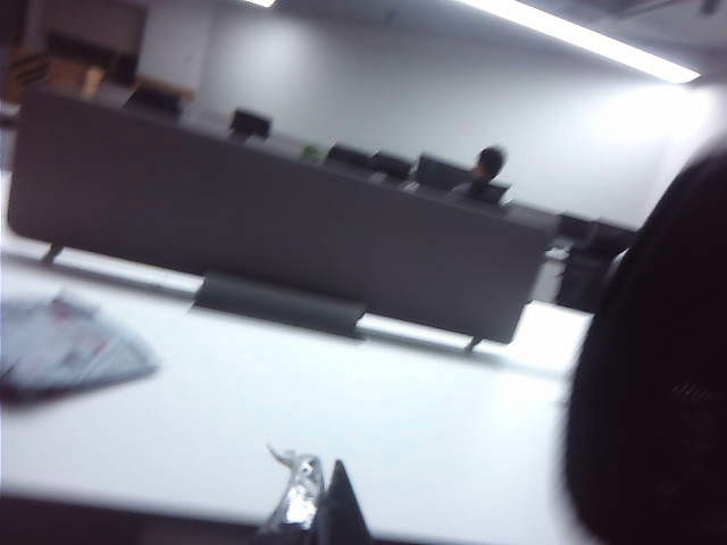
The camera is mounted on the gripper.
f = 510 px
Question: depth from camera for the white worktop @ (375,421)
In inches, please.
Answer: 32.7 inches.

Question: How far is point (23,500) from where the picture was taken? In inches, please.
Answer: 19.7 inches.

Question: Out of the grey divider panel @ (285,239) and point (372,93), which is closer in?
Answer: The grey divider panel @ (285,239).

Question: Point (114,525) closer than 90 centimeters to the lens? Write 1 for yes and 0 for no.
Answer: 1

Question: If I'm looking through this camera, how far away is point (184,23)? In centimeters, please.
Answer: 619.0 centimeters.

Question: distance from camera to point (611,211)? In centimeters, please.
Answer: 635.1 centimeters.

